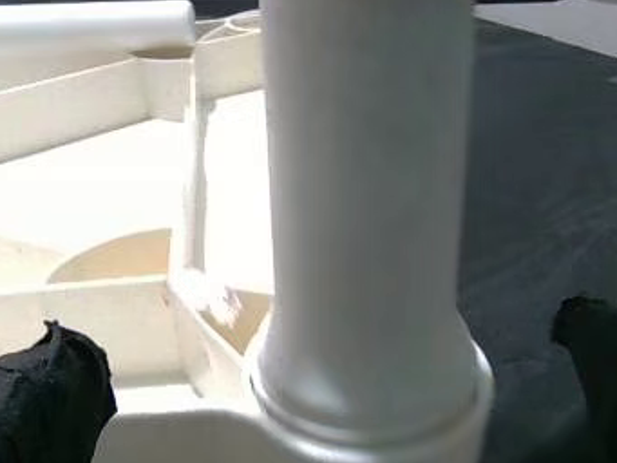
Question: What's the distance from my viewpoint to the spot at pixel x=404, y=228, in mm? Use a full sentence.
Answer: Measured from the camera, the spot at pixel x=404, y=228 is 114 mm away.

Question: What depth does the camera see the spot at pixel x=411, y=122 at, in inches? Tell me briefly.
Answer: The depth of the spot at pixel x=411, y=122 is 4.2 in.

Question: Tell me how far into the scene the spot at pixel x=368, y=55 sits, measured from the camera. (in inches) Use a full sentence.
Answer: The distance between the lens and the spot at pixel x=368, y=55 is 4.0 in.

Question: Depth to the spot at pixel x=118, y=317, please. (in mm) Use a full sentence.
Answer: Along the camera's viewing axis, the spot at pixel x=118, y=317 is 161 mm out.

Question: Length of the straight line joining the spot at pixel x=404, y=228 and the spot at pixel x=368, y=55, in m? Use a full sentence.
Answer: The actual distance between the spot at pixel x=404, y=228 and the spot at pixel x=368, y=55 is close to 0.028 m.

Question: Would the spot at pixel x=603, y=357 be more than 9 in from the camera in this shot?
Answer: No

